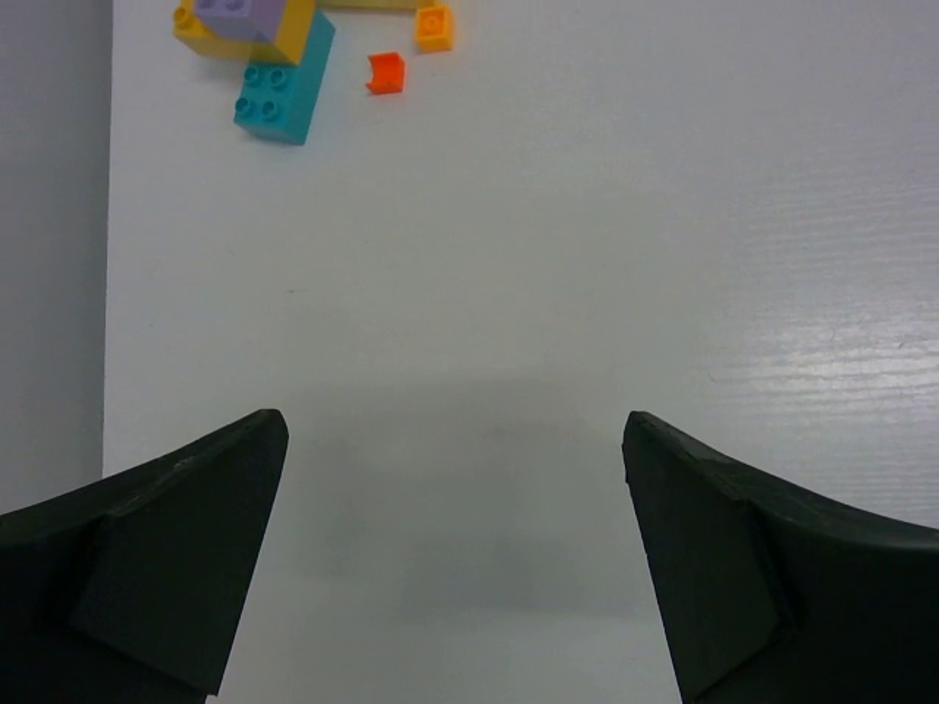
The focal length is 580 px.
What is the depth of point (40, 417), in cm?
35.9
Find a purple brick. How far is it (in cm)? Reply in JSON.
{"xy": [253, 21], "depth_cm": 24.6}
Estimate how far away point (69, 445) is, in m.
0.375
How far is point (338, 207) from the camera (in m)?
0.287
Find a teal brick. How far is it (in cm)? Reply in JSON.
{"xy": [275, 106], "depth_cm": 27.5}
